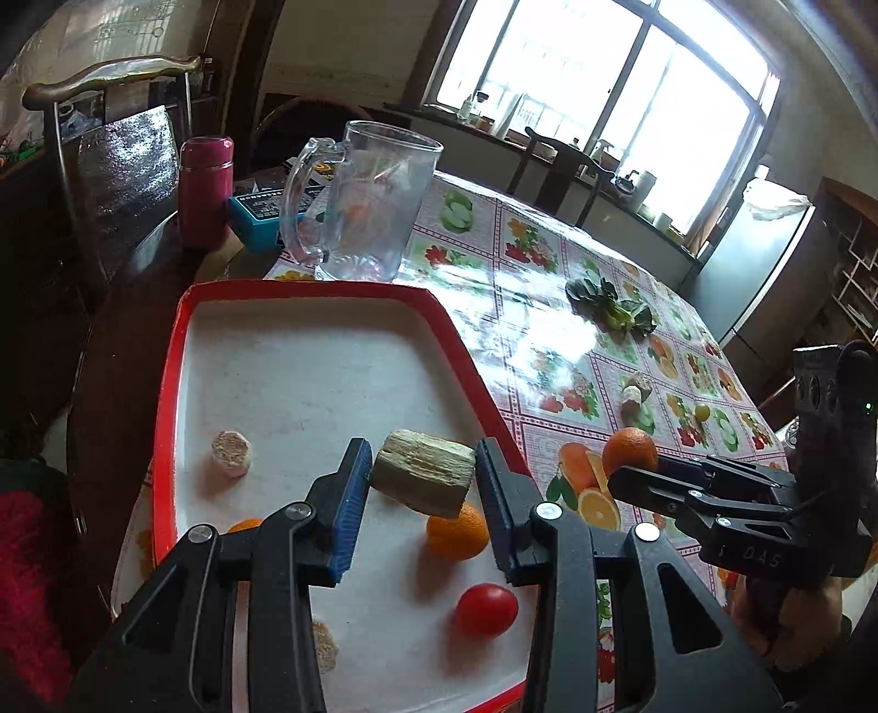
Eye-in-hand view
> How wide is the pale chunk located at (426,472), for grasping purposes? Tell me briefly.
The pale chunk located at (426,472): about 3.2 cm.
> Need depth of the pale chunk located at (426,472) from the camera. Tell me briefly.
Its depth is about 10.4 cm.
